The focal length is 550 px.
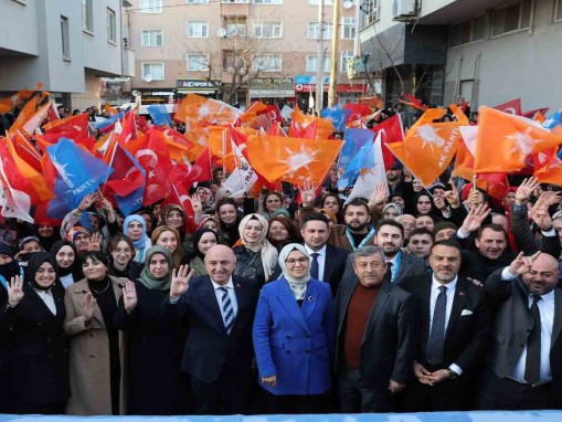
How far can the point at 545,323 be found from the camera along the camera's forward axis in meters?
3.55

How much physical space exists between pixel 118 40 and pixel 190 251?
2488 centimetres

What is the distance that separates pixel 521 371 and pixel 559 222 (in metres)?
1.63

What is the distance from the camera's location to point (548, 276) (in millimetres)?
3513

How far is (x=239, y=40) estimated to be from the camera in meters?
43.2

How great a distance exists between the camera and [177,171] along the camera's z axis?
7292 mm

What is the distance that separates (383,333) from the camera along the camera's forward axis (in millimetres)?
3597

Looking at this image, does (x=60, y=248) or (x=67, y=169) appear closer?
(x=60, y=248)

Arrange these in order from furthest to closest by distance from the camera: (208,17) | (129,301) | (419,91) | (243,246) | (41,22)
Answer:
(208,17)
(419,91)
(41,22)
(243,246)
(129,301)

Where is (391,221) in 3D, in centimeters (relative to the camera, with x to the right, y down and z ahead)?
(87, 8, 445)

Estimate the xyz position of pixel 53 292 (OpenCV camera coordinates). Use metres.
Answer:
(-1.64, 0.58, 3.88)

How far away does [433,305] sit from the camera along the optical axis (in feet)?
12.3

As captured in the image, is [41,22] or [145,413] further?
[41,22]

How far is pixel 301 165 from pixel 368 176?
3.38 feet

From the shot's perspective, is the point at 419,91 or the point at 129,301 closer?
the point at 129,301

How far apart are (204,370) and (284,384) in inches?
22.0

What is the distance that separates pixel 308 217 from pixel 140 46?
43707 millimetres

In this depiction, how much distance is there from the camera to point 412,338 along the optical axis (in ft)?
11.8

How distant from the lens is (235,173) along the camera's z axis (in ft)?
24.8

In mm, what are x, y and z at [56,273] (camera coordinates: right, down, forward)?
(-1731, 482, 4164)

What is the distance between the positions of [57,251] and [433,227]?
134 inches

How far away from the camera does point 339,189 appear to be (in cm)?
796

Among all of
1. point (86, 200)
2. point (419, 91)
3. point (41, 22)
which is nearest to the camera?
point (86, 200)
